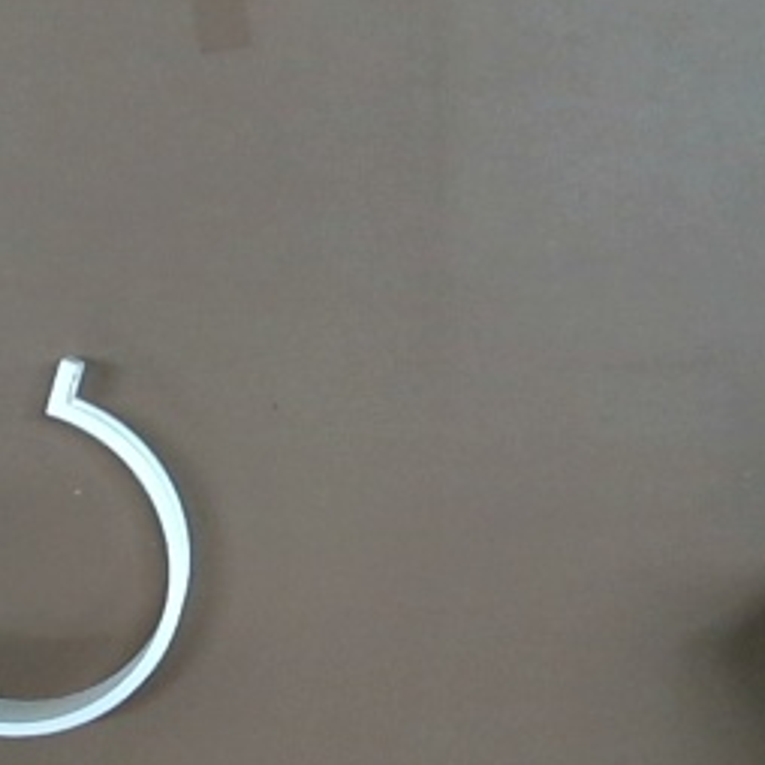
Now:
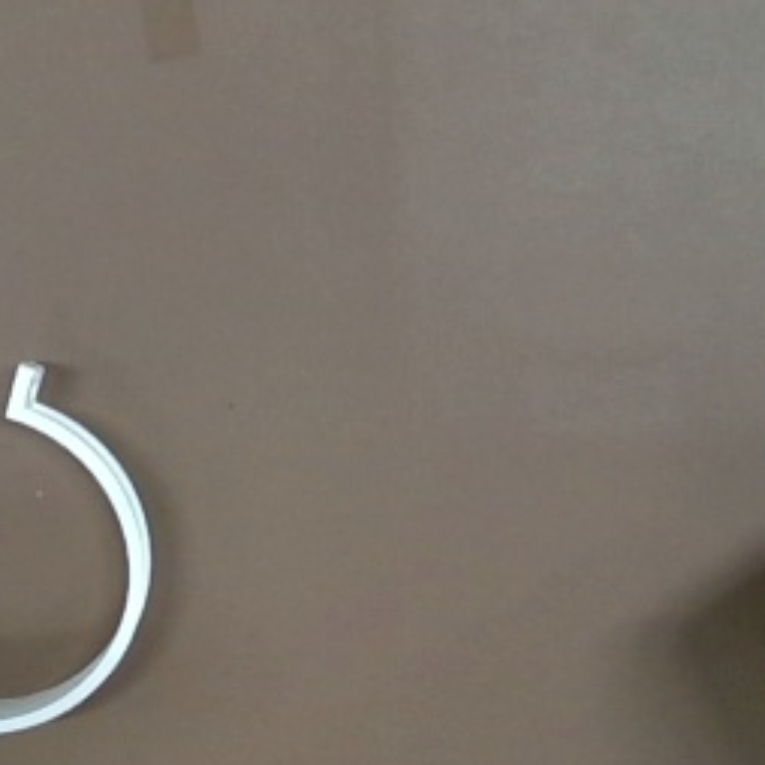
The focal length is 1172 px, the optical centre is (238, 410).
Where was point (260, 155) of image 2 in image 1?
[310, 149]
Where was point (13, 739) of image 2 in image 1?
[46, 741]
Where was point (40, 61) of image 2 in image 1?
[87, 50]
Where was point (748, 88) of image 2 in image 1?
out of view
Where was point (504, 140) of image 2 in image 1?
[559, 138]
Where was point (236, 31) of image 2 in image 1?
[288, 23]
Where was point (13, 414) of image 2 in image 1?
[53, 410]
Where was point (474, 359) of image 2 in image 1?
[523, 361]
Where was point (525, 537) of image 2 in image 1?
[571, 543]
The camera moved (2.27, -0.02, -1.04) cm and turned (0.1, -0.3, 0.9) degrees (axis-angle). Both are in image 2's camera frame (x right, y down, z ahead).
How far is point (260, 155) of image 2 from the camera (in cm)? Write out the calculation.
In image 1: (310, 149)
Lens distortion: small
Corrected for the turn = (310, 149) rotated by (-0.1, 0.3, -0.9) degrees = (312, 150)
Parallax in x = 312 - 260 = 52 px
Pixels from centre = 312 - 238 = 74 px
Depth = (focal length * move right - pixels from centre * move ahead) / parallax = (1172 * 2.27 - 74 * (-1.04)) / 52 = (2660.44 - (-76.96)) / 52 = 2737.4 / 52 = 52.6 cm
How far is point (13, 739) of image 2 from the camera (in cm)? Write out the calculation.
In image 1: (46, 741)
Lens distortion: small
Corrected for the turn = (46, 741) rotated by (-0.1, 0.3, -0.9) degrees = (57, 746)
Parallax in x = 57 - 13 = 44 px
Pixels from centre = 57 - 238 = -181 px
Depth = (focal length * move right - pixels from centre * move ahead) / parallax = (1172 * 2.27 - (-181) * (-1.04)) / 44 = (2660.44 - 188.24) / 44 = 2472.2 / 44 = 56.2 cm
